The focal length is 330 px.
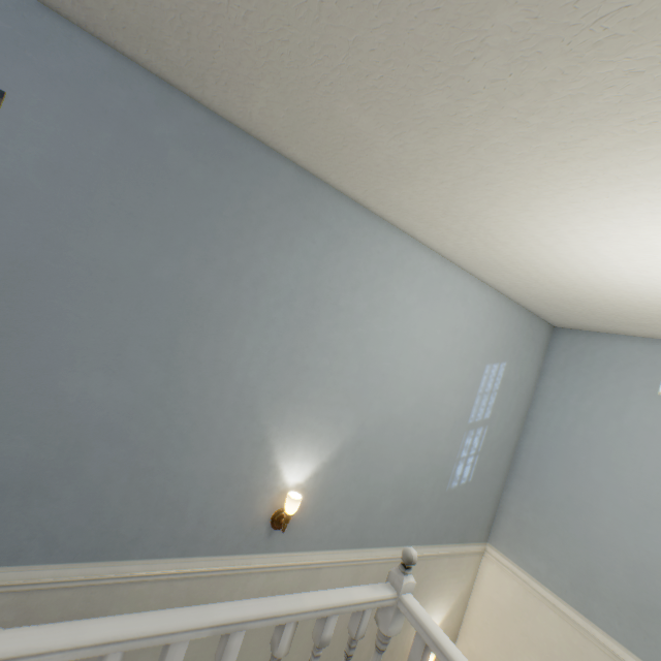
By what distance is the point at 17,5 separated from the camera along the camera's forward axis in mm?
1332

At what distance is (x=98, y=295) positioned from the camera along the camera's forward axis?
1589 millimetres

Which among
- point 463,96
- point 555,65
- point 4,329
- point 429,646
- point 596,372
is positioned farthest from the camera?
point 596,372

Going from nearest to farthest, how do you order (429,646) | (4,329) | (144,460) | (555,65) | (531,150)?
(555,65), (429,646), (531,150), (4,329), (144,460)

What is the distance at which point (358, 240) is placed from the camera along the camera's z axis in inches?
88.9

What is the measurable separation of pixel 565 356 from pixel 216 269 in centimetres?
352

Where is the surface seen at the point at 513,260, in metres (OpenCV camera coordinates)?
(1.27, -0.48, 2.29)

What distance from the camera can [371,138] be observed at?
1.52m

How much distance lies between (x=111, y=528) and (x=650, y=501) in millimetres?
3827

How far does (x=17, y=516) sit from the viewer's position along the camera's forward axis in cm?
155

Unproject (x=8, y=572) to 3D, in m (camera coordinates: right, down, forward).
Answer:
(-1.52, 1.14, 1.56)

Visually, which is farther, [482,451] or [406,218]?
[482,451]

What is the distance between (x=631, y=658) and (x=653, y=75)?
378 cm

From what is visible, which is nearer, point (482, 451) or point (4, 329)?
point (4, 329)

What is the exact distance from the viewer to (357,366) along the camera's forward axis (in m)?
2.39

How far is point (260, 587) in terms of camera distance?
224cm

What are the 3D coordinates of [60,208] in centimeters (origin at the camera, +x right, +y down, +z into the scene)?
(-121, -55, 148)

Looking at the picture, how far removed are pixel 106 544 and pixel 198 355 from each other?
1093mm

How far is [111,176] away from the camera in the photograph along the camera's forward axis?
155 centimetres

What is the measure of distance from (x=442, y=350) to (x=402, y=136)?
71.6 inches

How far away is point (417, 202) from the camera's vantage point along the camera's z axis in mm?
1948

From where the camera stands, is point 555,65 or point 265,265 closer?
point 555,65

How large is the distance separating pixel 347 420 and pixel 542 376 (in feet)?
8.05
